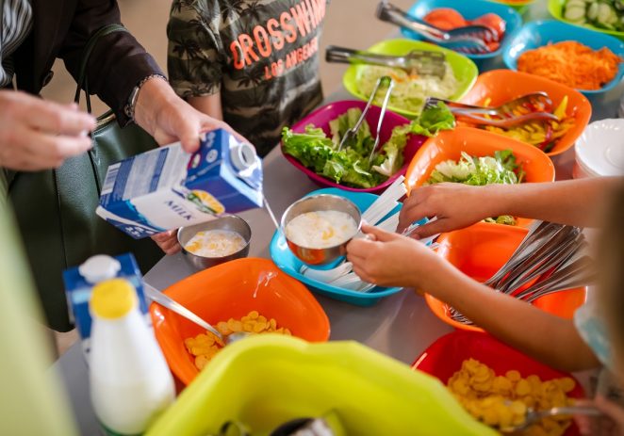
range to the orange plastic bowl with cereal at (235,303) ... 1.26 m
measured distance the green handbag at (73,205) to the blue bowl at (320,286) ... 0.43 m
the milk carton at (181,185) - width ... 0.10 m
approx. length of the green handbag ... 0.48 m
